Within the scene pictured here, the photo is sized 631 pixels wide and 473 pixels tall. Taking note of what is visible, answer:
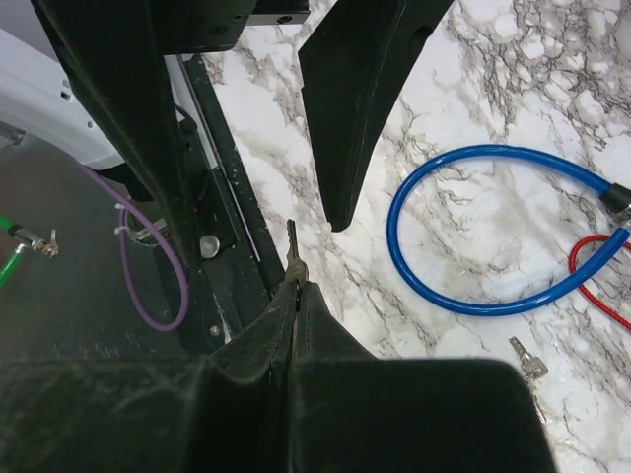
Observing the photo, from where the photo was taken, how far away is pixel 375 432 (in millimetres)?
30

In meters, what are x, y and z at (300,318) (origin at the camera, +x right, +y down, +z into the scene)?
(-0.005, 0.021, 0.103)

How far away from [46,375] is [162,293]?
0.485 metres

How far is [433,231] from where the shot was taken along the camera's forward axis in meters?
0.412

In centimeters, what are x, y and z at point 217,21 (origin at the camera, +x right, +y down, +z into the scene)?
(-3.1, -6.7, 11.9)

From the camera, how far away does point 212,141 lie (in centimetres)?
52.7

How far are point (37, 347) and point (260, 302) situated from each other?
33.0 centimetres

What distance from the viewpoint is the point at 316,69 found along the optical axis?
13.1 cm

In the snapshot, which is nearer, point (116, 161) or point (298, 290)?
point (298, 290)

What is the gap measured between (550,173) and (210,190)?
391 mm

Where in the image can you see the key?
(292, 244)

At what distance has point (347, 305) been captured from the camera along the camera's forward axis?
41.9 cm

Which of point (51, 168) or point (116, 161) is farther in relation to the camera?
point (51, 168)

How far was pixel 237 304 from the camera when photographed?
0.455 m

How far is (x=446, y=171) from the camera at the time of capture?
0.423 metres

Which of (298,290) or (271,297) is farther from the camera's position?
(271,297)

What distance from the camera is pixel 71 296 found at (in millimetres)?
522

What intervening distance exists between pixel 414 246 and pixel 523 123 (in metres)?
0.177
